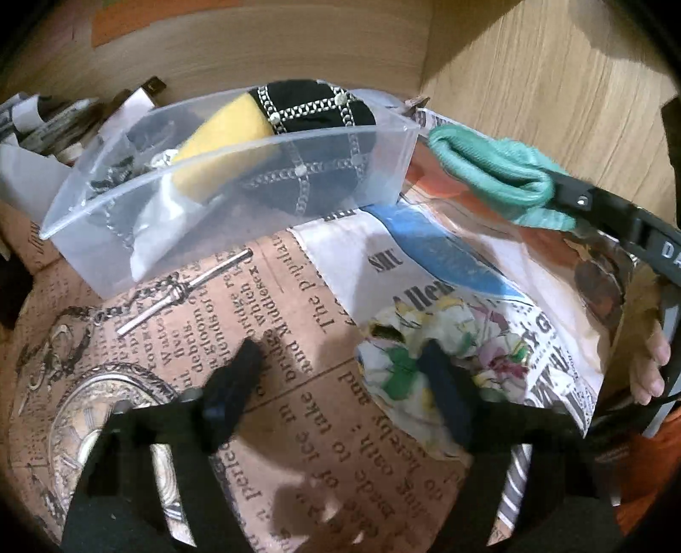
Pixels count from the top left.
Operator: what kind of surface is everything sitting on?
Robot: It's a surface covered with a newspaper-style print, with a wood-grain panel behind it.
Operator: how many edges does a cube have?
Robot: A cube has 12 edges.
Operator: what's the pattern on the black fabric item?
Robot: It has a crisscross grid of pale chain-like lines with round studs where they cross.
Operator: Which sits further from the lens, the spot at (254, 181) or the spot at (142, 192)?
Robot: The spot at (254, 181).
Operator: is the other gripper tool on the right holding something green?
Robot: Yes, a green cloth item.
